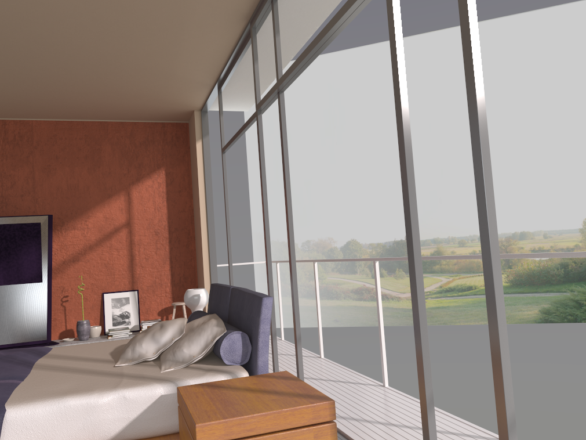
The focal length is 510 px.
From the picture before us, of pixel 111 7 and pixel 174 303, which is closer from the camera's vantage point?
pixel 111 7

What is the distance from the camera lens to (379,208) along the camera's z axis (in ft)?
75.4

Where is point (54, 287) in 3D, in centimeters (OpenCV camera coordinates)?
(-309, 87, 667)

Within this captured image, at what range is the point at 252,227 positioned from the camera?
2517 centimetres

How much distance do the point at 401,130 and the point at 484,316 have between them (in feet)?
68.8

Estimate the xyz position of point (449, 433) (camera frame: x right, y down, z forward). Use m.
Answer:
(0.90, 1.22, 2.95)

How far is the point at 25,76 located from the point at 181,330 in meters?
3.62

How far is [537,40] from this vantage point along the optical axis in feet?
68.7

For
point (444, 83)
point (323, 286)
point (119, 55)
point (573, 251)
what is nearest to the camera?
point (119, 55)

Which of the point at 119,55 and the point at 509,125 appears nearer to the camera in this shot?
the point at 119,55

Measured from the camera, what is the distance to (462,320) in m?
21.6

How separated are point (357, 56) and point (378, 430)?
73.6 feet

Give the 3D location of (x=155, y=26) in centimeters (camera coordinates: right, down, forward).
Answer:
(-117, -164, 435)

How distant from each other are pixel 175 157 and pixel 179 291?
1892mm

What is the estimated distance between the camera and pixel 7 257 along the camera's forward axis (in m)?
6.15

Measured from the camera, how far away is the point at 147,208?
713 centimetres

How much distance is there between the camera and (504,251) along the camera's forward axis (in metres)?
21.1

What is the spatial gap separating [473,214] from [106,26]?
19.6 meters

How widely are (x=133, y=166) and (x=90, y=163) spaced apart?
55 centimetres

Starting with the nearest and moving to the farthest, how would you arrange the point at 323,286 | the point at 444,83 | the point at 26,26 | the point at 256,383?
1. the point at 256,383
2. the point at 26,26
3. the point at 444,83
4. the point at 323,286

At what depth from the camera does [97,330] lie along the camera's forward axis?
6565 mm

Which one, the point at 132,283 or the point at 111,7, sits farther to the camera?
the point at 132,283

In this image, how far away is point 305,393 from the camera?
2.21 m
